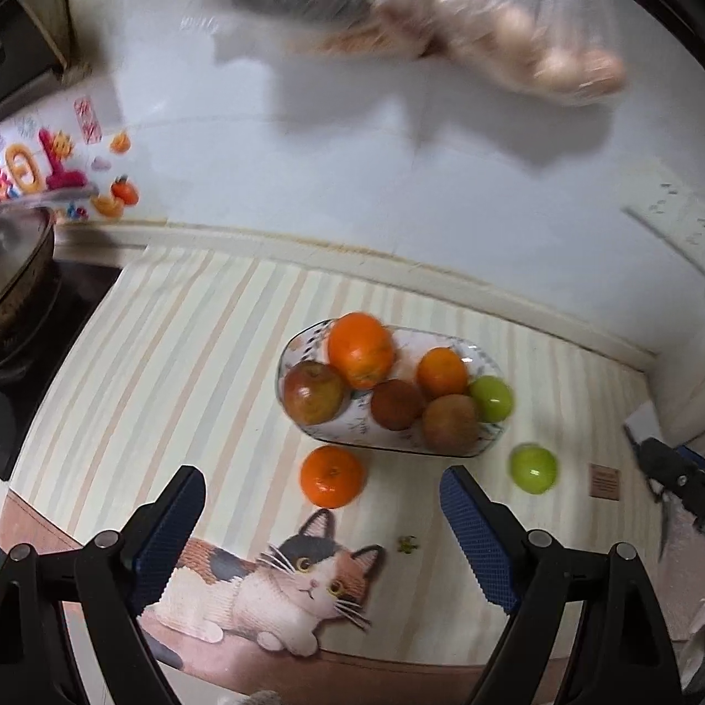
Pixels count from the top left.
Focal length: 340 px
Can you tell how far the striped mat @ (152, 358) is from the camera?

41.6 centimetres

Which is the more distant of the oval dish and the loose orange?

the oval dish

will need to grip the loose orange, how wide is it

6.5 centimetres

